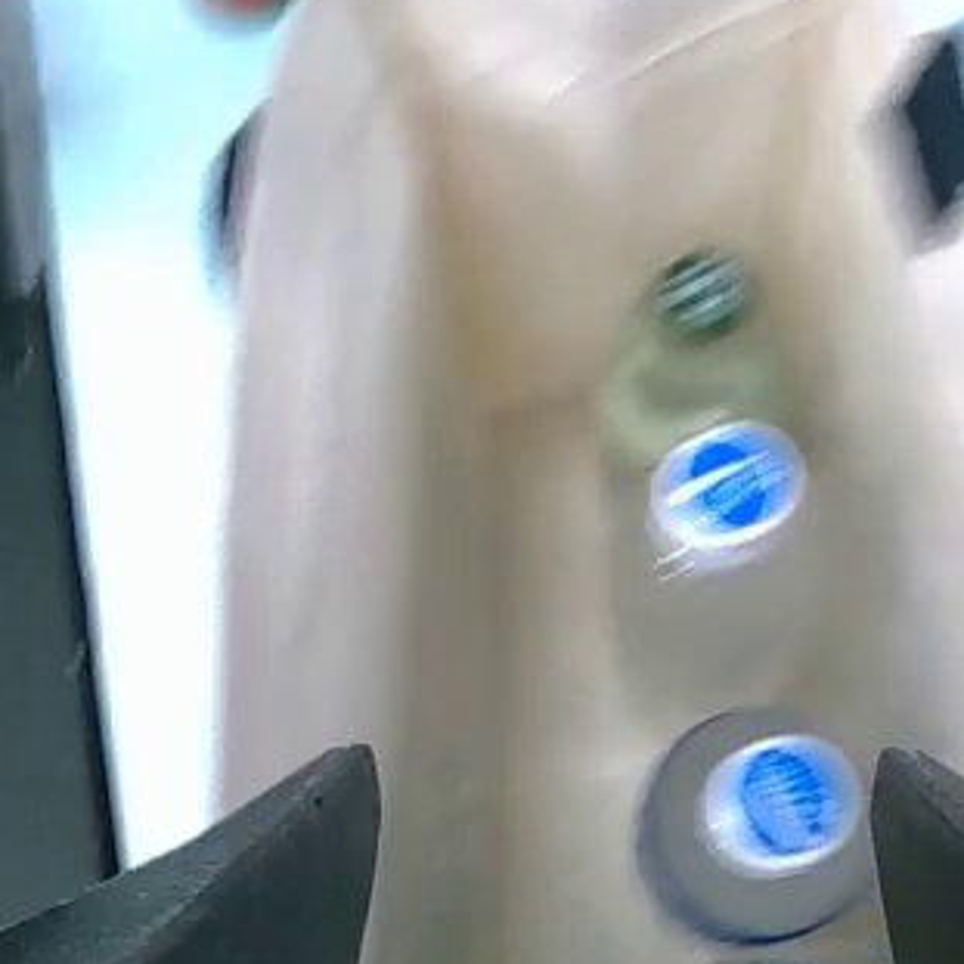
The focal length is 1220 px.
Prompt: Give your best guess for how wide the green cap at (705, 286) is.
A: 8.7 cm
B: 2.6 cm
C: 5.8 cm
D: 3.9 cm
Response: B

